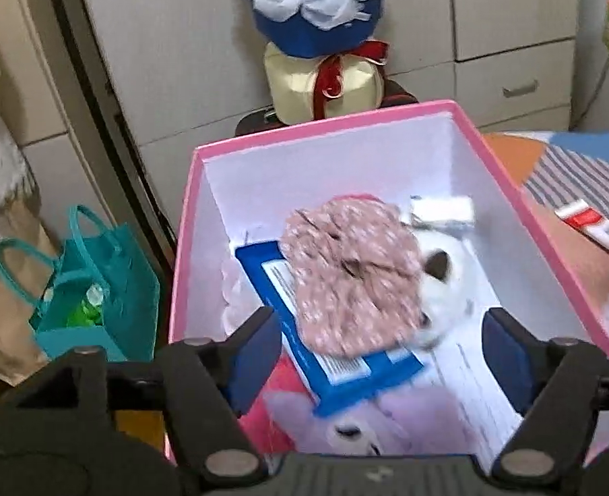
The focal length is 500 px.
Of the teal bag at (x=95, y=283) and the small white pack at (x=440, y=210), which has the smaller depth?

small white pack

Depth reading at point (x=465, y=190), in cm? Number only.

37.0

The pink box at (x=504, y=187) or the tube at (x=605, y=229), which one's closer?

pink box

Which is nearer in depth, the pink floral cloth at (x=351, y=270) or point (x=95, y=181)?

pink floral cloth at (x=351, y=270)

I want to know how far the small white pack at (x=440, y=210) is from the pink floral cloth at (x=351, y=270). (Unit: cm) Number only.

8.6

